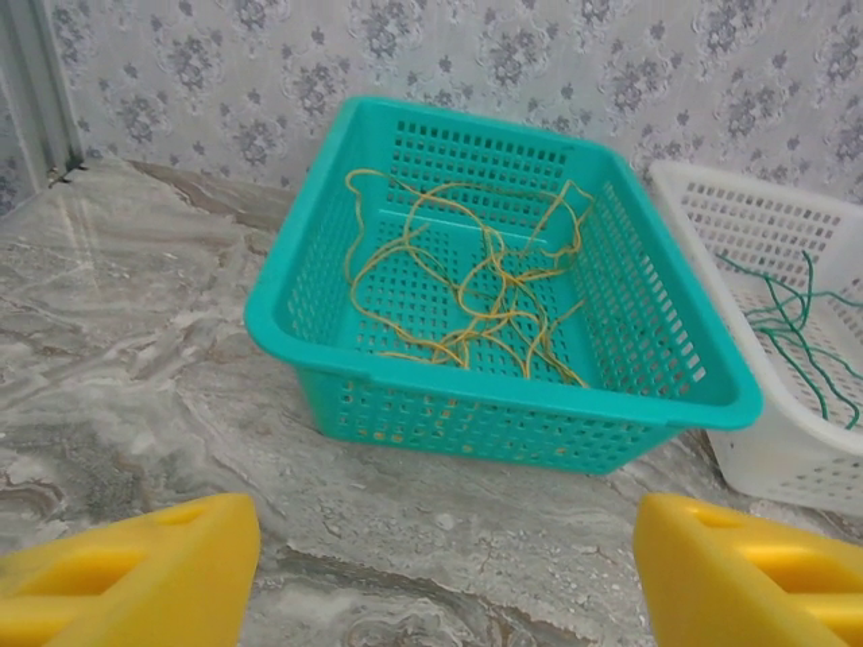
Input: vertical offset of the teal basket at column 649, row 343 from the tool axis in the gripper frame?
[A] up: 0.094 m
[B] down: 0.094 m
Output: [B]
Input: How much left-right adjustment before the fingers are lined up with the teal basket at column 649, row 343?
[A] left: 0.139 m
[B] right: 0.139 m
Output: [B]
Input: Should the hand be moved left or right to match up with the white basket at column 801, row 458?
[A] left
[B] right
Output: [B]
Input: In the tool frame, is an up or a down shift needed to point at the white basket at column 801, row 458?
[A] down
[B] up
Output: [A]
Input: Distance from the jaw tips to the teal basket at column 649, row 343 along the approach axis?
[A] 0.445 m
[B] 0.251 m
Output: [B]
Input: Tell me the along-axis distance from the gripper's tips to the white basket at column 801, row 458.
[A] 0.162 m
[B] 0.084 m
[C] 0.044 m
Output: [A]
